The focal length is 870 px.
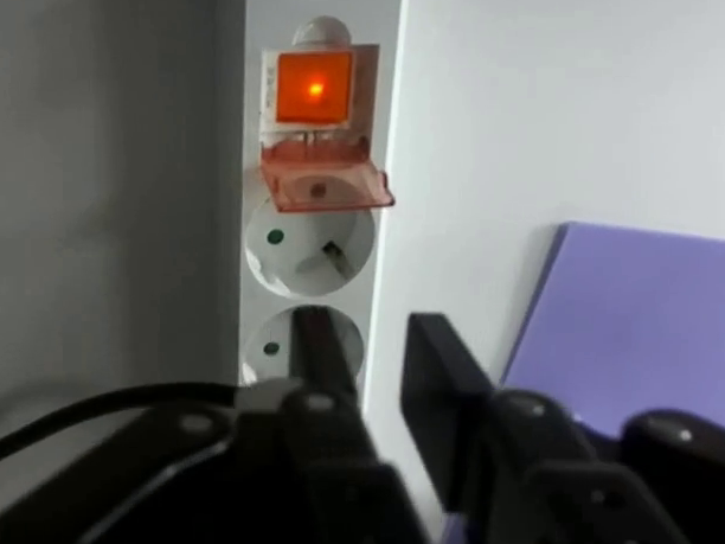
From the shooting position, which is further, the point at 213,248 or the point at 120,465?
the point at 213,248

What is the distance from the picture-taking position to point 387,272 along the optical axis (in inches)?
13.01

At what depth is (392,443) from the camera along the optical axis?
0.366 m

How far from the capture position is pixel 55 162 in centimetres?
27.6

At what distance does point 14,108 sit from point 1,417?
11.9 centimetres

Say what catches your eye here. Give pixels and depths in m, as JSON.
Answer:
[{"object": "red cover", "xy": [328, 185], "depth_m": 0.248}, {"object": "glowing orange switch", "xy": [314, 89], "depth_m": 0.253}]

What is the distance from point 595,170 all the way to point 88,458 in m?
0.264

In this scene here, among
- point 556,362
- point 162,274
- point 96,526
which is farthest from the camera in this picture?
point 556,362

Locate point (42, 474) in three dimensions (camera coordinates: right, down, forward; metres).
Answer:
(-0.125, 0.080, 0.325)

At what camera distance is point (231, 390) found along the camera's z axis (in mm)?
295

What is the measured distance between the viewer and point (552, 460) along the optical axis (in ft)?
0.384

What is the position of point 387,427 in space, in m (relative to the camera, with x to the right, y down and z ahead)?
(0.009, 0.063, 0.362)

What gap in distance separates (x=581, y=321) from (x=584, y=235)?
3.8 centimetres

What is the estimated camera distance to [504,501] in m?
0.128

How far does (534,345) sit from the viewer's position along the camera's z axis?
364 mm

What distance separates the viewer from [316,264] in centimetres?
28.0

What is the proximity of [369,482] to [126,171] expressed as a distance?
207mm

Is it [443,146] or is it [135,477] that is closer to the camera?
[135,477]
